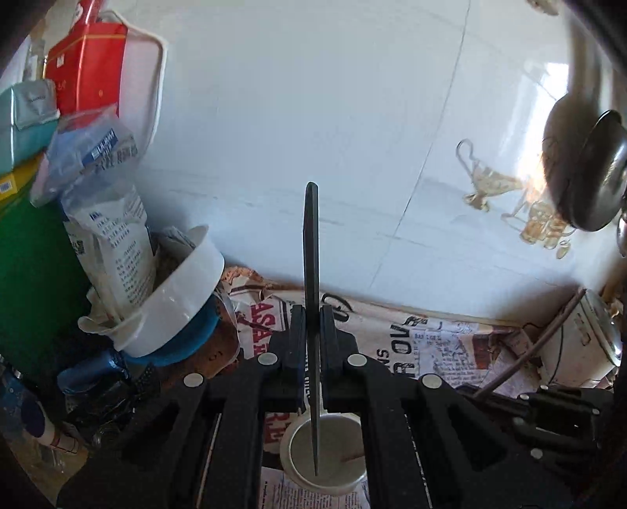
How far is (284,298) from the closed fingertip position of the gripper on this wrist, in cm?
22.9

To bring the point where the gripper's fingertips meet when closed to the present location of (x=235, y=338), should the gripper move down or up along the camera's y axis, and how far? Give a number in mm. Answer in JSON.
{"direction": "down", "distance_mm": 76}

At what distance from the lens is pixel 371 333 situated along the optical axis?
1.280ft

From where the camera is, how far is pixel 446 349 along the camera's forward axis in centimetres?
38.3

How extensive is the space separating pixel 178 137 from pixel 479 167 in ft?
1.260

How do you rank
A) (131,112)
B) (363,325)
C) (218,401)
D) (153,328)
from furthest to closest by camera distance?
(363,325), (131,112), (153,328), (218,401)

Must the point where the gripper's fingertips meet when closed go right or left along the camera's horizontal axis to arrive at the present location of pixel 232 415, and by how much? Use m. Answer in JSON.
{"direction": "left", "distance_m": 0.022}

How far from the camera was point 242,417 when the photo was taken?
52 millimetres

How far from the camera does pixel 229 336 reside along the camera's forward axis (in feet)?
0.951

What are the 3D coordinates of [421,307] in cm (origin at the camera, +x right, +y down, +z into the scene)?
(19.2, 9.9, 39.3)

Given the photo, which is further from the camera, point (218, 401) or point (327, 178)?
point (327, 178)

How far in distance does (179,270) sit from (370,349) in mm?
308

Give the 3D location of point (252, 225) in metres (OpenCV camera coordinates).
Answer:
(-0.084, -0.036, 0.324)

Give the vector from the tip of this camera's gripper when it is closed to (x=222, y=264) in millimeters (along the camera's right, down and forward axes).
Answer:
(-105, -21, 134)

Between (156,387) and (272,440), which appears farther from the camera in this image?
(272,440)

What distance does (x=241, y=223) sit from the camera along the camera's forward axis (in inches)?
12.73

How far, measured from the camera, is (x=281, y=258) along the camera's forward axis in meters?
0.354

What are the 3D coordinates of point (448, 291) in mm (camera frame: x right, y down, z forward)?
(232, 68, 366)

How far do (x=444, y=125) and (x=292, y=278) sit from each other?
30.4 cm

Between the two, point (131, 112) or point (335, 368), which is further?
point (131, 112)

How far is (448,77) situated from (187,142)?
321mm

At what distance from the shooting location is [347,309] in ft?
1.154

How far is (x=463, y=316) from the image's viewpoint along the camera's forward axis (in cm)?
39.9

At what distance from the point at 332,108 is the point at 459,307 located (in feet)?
1.314

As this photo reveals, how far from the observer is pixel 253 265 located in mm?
365

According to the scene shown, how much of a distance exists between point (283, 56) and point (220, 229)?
9.71 inches

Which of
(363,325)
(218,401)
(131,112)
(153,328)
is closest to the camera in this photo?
(218,401)
